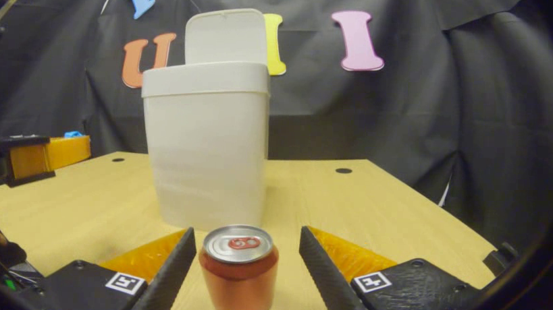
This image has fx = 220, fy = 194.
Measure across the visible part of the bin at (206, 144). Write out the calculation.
Physical span ≈ 19.1 cm
Edges: (145, 126), (269, 116)
Apparent span = √((269 - 145)² + (126 - 116)²) = 124 px
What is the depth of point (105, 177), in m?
0.566
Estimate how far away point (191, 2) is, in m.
0.817
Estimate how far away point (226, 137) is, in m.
0.301
